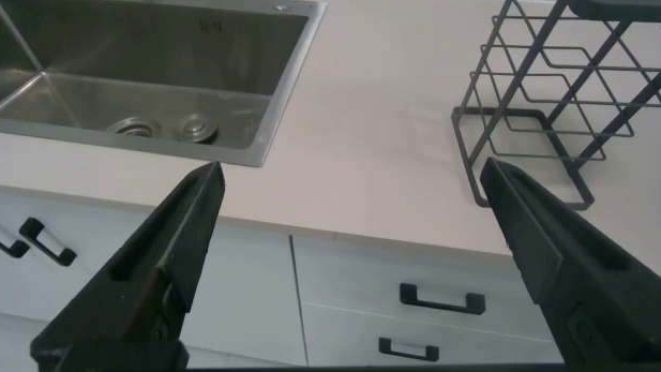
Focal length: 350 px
From the camera's viewpoint, the closer of pixel [230, 94] and pixel [339, 330] is pixel [339, 330].
From the camera's viewpoint, the closer of pixel [194, 27] and pixel [159, 165] is pixel [159, 165].
From the camera's viewpoint, the closer of pixel [416, 340] and pixel [241, 176] is pixel [241, 176].
Pixel [230, 94] lies at a distance from pixel [194, 27] of about 13.3 centimeters.
Pixel [339, 330] and pixel [132, 312] are 56.9 centimeters apart.
The distance from the camera to pixel [132, 312] is 7.0 centimeters.
Pixel [241, 176] and pixel [159, 165] sit about 9.3 centimeters from each other.
